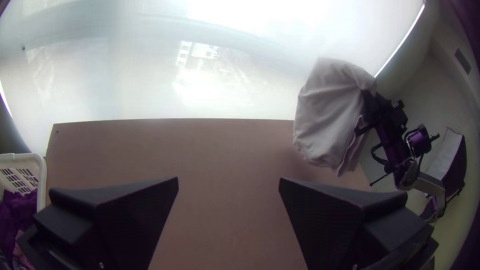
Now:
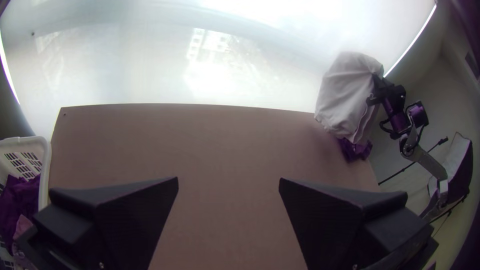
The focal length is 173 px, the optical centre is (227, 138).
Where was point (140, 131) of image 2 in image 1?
[133, 147]
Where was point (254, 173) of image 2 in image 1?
[246, 183]
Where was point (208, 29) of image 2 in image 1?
[196, 41]
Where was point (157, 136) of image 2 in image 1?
[149, 151]
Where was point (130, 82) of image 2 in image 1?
[120, 97]
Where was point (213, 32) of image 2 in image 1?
[201, 43]
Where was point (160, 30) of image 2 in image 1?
[148, 44]
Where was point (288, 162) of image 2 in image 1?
[279, 170]
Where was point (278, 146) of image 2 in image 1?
[268, 155]
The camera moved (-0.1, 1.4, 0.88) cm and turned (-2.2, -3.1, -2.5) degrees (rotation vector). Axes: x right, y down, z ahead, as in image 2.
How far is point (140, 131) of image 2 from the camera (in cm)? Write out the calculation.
Match in image 1: (133, 147)
Lens distortion: too large to triangulate
Estimated depth ≈ 34.9 cm
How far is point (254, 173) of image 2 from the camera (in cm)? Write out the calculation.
Match in image 1: (246, 183)
Lens distortion: small
With the camera's turn undone = (246, 183) rotated by (2.2, 3.1, 2.5) degrees = (253, 177)
Shift in y = 177 − 173 = 4 px, too small to triangulate
Estimated depth ≈ 39.7 cm
